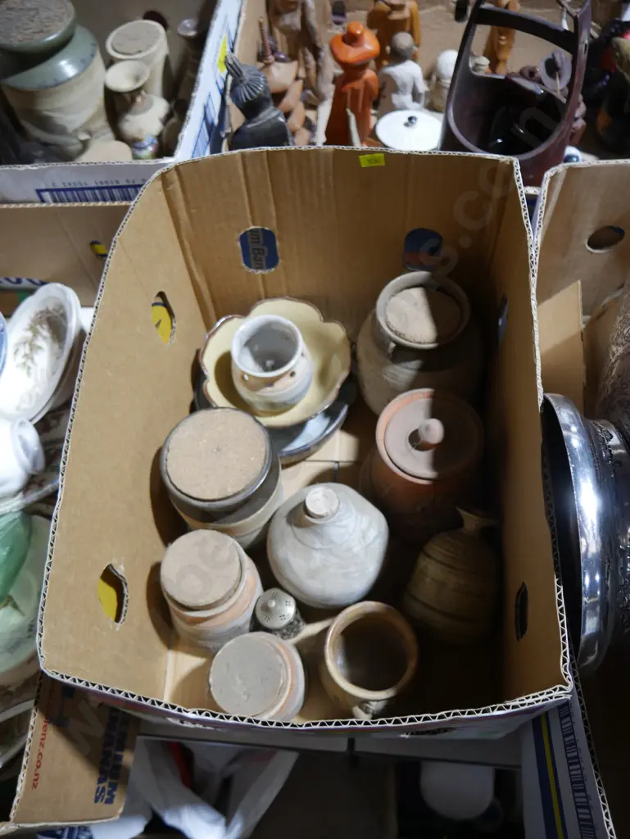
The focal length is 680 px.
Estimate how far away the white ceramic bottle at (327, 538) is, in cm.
71.8
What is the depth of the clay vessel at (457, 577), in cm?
71.4
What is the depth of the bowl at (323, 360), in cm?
84.4
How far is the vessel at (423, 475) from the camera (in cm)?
75.5
